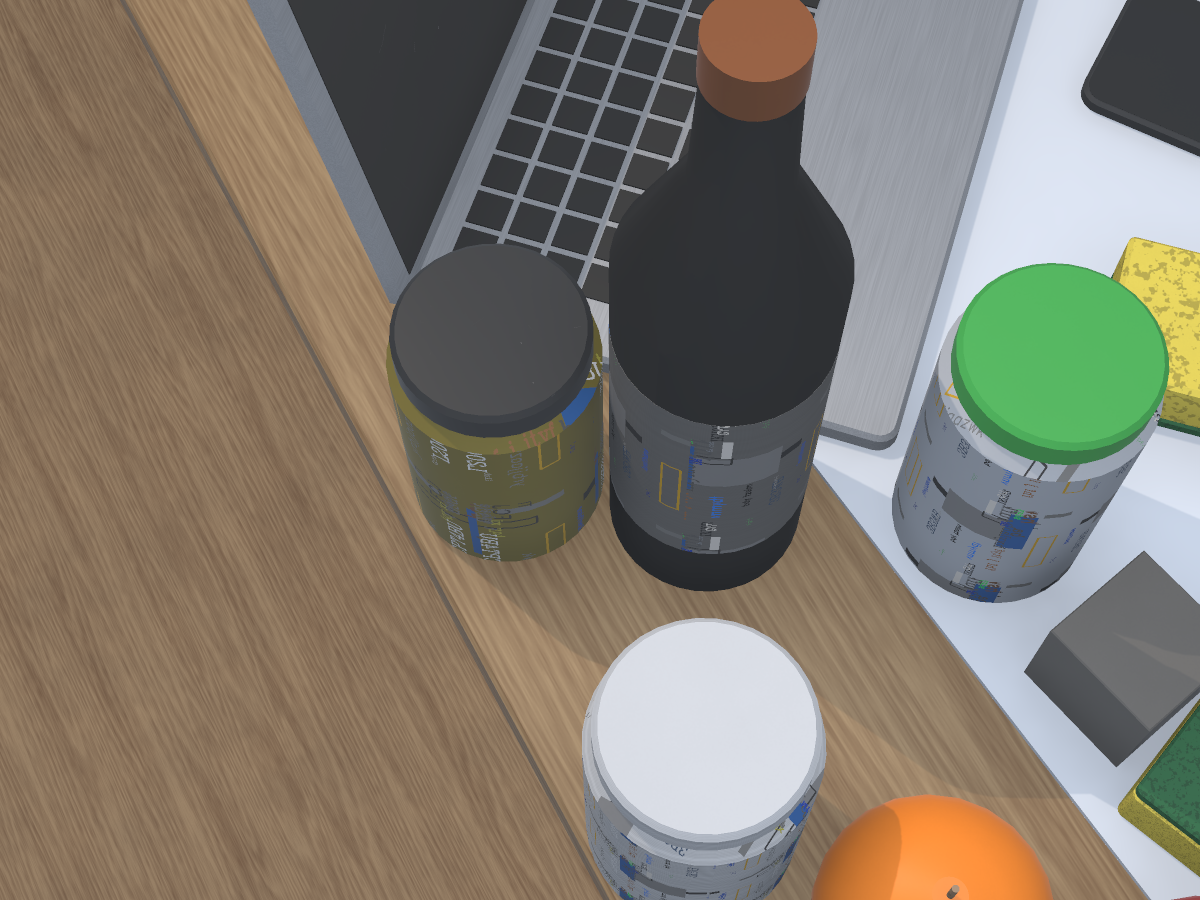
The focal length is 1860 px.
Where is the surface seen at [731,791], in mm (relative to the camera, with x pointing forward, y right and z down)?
(566, 40, 104)

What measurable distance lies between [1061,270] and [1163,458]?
0.519ft

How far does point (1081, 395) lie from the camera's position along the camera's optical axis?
1.973 ft

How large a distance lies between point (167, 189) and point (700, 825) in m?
1.144

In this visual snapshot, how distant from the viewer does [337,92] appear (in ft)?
2.173

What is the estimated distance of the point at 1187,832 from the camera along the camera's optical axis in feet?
2.142

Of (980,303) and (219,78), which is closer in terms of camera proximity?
(980,303)

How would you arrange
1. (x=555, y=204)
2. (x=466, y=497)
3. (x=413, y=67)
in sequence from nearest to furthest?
(x=466, y=497)
(x=413, y=67)
(x=555, y=204)

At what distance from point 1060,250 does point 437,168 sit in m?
0.265

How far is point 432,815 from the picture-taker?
1.354 metres

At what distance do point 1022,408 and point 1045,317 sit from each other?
35mm

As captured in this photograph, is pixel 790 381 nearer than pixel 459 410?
Yes

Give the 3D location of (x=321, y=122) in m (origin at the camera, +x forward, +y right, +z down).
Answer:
(0.658, -0.099, -0.116)

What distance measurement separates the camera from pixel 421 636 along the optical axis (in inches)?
55.57

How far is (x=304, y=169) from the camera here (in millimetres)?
810

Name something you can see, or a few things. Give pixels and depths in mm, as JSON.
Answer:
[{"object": "bottle", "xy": [726, 316], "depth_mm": 544}, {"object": "jar", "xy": [499, 400], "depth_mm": 621}]

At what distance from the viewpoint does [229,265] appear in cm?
154.9

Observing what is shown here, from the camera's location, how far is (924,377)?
2.502 feet
